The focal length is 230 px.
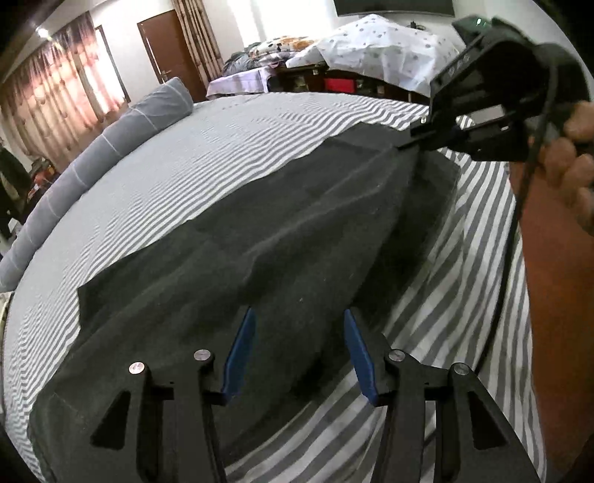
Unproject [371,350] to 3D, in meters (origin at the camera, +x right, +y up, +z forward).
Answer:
(0.028, -0.038, 0.080)

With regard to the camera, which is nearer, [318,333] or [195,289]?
[318,333]

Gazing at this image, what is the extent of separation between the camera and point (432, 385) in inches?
2.39

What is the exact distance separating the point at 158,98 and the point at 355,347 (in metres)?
1.175

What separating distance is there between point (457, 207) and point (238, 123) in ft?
1.713

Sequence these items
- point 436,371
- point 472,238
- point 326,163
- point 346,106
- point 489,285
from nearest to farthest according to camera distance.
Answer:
1. point 436,371
2. point 489,285
3. point 472,238
4. point 326,163
5. point 346,106

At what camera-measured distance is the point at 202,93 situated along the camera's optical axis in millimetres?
2694

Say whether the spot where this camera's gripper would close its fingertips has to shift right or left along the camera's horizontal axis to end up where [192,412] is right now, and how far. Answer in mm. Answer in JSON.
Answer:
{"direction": "left", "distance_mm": 30}

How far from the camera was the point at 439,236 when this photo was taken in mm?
183

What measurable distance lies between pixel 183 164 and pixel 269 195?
27.8cm

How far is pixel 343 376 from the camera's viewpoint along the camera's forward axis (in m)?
0.132

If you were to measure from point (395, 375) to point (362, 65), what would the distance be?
1.586m

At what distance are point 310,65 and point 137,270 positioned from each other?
5.851 feet

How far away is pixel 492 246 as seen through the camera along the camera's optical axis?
16.6 cm

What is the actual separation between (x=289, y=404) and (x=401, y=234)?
16.3 cm

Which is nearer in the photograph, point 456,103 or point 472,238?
point 456,103

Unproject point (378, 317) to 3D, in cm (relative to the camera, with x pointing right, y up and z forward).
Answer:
(5.6, -4.7, 15.1)

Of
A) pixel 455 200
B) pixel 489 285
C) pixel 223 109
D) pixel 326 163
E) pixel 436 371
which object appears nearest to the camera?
pixel 436 371

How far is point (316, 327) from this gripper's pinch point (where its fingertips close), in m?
0.018

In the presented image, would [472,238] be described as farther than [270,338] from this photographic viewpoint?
Yes

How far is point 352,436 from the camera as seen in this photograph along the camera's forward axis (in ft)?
0.349

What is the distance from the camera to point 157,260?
0.209 metres

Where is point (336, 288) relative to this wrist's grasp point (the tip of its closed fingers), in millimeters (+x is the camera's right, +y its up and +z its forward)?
(25, 11, 15)

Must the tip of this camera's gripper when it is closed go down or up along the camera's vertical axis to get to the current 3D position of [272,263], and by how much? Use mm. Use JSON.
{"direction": "up", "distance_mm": 26}

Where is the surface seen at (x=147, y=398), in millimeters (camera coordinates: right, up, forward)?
(-51, -49, 52)

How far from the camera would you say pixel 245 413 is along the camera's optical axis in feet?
0.380

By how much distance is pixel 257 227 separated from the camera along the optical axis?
8.39 inches
